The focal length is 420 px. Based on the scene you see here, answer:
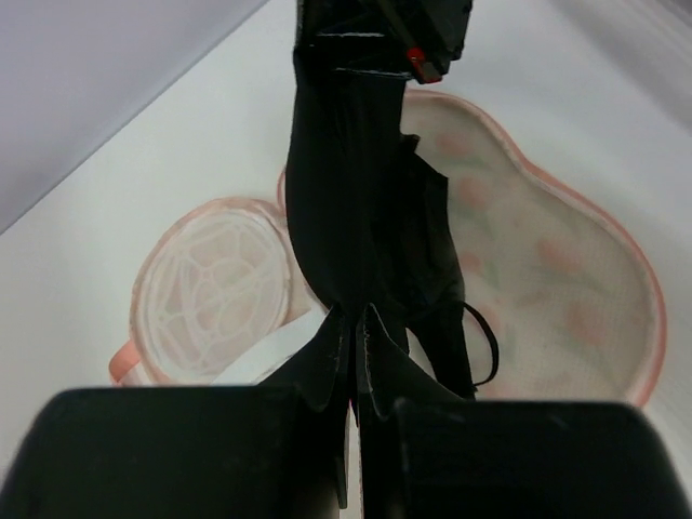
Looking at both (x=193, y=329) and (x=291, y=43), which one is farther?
(x=291, y=43)

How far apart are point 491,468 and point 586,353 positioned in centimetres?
26.3

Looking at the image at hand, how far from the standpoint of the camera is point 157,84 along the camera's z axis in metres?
0.518

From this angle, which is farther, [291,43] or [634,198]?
[291,43]

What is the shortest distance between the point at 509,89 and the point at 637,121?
0.304 ft

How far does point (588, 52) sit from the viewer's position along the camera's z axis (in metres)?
0.314

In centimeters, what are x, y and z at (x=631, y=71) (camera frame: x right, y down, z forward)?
(20.0, -13.4, 29.8)

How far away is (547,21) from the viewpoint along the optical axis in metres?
0.335

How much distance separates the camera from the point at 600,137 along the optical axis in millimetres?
292

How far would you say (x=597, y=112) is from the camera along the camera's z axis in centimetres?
29.8

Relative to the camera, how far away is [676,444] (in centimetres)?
22.7

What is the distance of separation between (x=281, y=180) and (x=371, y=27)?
21.1 cm

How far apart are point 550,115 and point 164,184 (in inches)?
14.70

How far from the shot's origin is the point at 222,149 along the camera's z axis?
1.413ft

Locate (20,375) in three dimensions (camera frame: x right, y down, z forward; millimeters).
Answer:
(-351, 122, 442)

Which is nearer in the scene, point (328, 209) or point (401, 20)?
point (401, 20)

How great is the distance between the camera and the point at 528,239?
0.948 feet

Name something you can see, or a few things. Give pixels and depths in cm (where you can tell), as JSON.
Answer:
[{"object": "open laundry bag", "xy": [573, 271], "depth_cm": 27.1}, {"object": "black bra", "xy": [362, 207]}]
